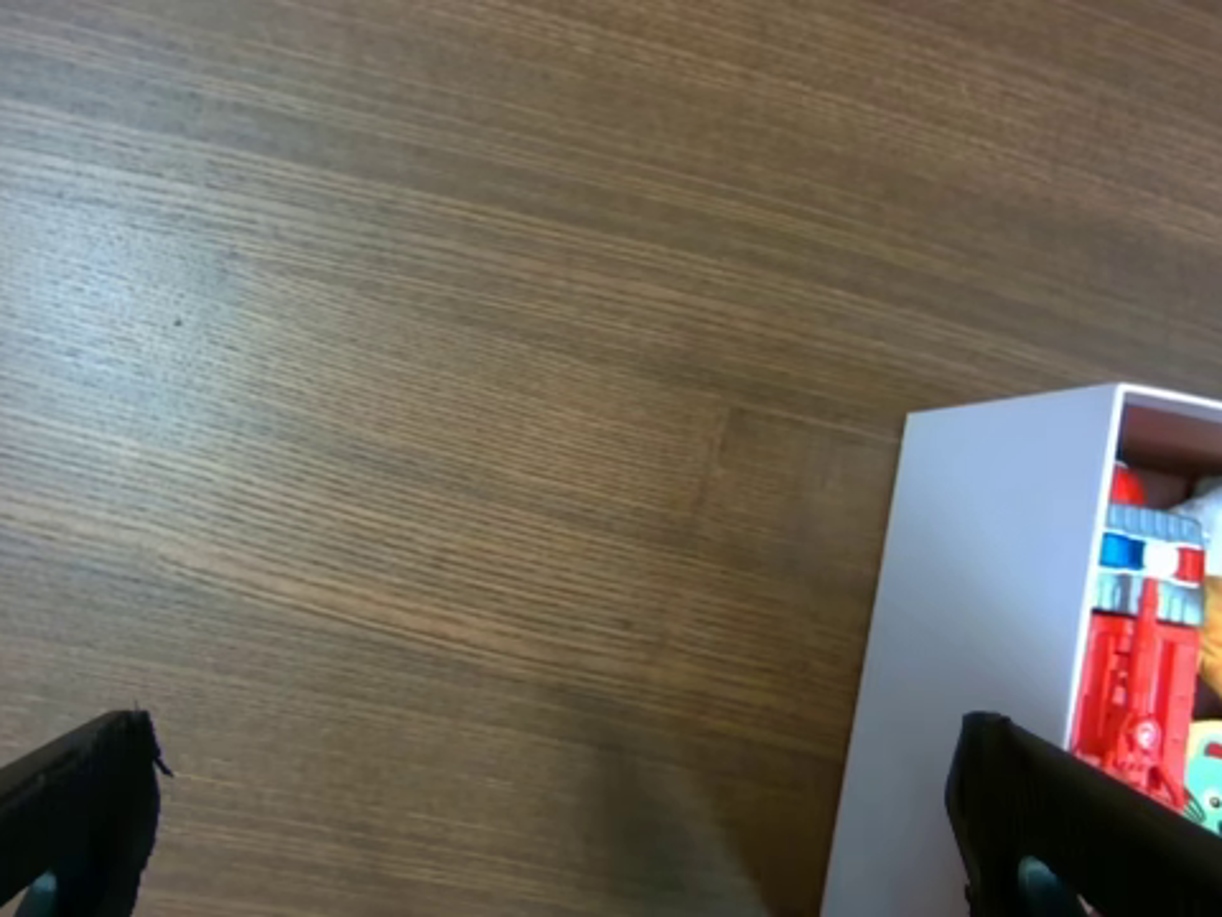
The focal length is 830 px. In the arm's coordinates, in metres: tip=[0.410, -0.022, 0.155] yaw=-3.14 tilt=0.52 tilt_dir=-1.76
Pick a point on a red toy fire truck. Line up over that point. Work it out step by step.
Red toy fire truck: at (1136, 691)
Spot straight below the gripper: (497, 595)
Gap right in the picture: about 0.159 m
Gap up in the picture: about -0.017 m
Picture right, in the arm's axes = (cos(yaw), sin(yaw)) = (cos(-3.14), sin(-3.14)) = (-1.000, -0.002)
Picture up, in the arm's axes = (-sin(yaw), cos(yaw)) = (0.002, -1.000)
Move = gap right * picture right + gap up * picture up = 0.159 * (-1.000, -0.002) + (-0.017) * (0.002, -1.000) = (-0.159, 0.017) m
New position = tip + move = (0.410, -0.022) + (-0.159, 0.017) = (0.251, -0.005) m
Length of the move = sqrt((-0.159)^2 + 0.017^2) = 0.160 m
Lined up already (within 0.02 m)? 0.160 >= 0.02, so no
